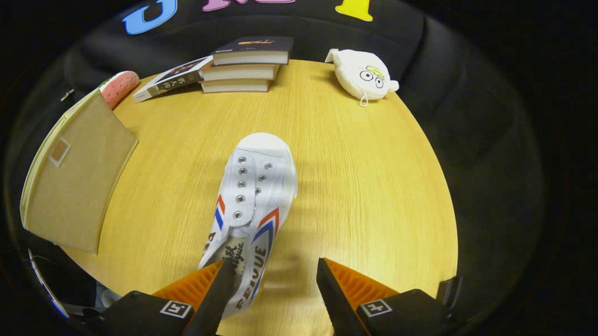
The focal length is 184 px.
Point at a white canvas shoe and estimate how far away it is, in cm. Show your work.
Location: (251, 202)
Edges: (214, 213), (275, 237)
Apparent size = √((275 - 214)² + (237 - 213)²) = 66 px
Actual size ≈ 6.7 cm
Distance from the camera = focal length × actual size / apparent size = 184 × 6.7 / 66 = 18.7 cm
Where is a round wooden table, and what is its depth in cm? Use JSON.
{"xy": [362, 207], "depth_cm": 23.6}
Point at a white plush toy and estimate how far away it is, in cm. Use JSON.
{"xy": [365, 75], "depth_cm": 29.0}
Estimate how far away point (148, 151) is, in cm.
28.5
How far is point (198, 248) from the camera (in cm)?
21.1
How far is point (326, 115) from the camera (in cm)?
32.0
